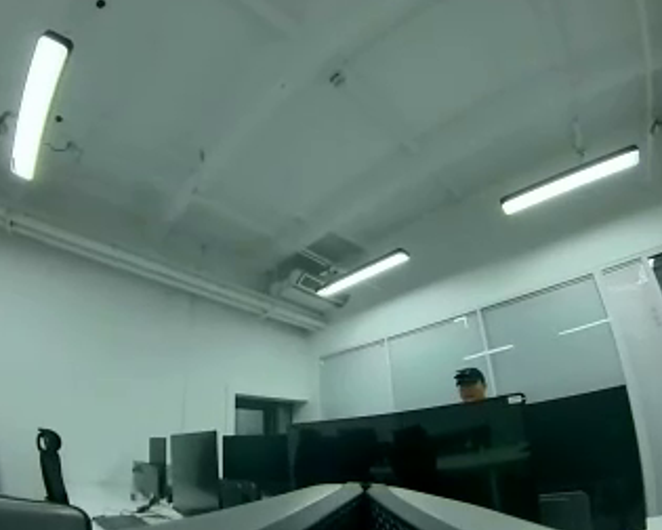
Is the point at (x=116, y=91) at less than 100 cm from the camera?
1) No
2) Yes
1)
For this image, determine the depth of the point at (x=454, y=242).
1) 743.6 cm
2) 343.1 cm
2)
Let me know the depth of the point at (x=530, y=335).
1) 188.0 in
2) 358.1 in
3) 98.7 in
3)
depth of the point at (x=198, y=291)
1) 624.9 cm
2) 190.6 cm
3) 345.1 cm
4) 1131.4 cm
3)
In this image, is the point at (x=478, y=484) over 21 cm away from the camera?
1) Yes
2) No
1)
